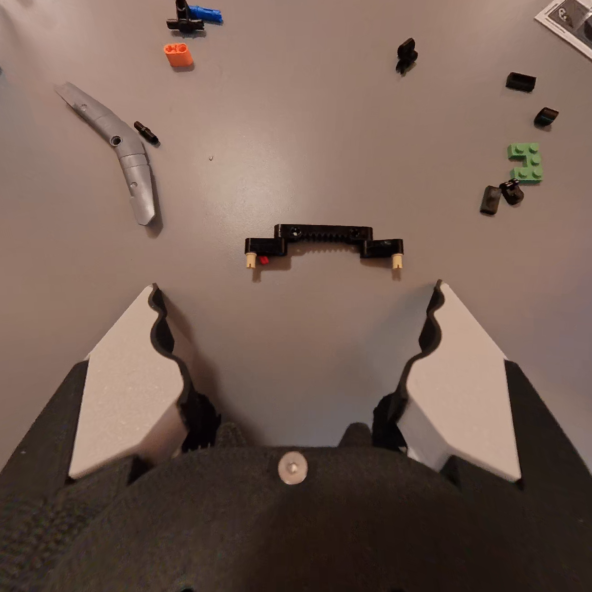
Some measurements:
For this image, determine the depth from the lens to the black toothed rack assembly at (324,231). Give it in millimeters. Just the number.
137
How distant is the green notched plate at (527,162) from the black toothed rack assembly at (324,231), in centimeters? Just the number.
13.0
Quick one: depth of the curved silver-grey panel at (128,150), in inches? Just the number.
5.8
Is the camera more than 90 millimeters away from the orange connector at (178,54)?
yes
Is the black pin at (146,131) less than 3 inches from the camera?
no
